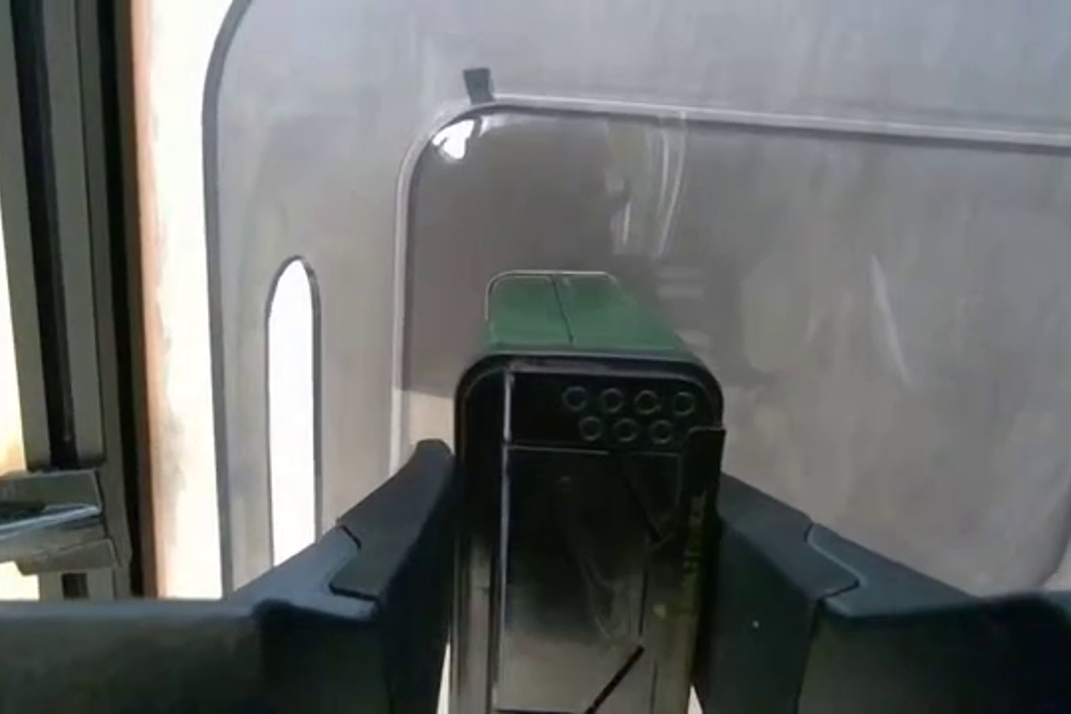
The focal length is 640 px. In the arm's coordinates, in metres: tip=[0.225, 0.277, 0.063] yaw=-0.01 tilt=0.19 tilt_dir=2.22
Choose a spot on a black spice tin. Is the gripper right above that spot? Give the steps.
Black spice tin: at (595, 538)
Where the gripper would land: (549, 476)
Offset right in the image: about 0.007 m
Offset up in the image: about 0.004 m
Image right, in the arm's axes = (cos(yaw), sin(yaw)) = (cos(-0.01), sin(-0.01)) = (1.000, -0.010)
Image up, in the arm's axes = (-sin(yaw), cos(yaw)) = (0.010, 1.000)
Move = offset right * image right + offset up * image up = 0.007 * (1.000, -0.010) + 0.004 * (0.010, 1.000) = (0.007, 0.004) m
Target = tip + move = (0.225, 0.277) + (0.007, 0.004) = (0.232, 0.281) m
Length of the move = sqrt(0.007^2 + 0.004^2) = 0.008 m
Lined up (within 0.02 m)? 0.008 < 0.02, so yes
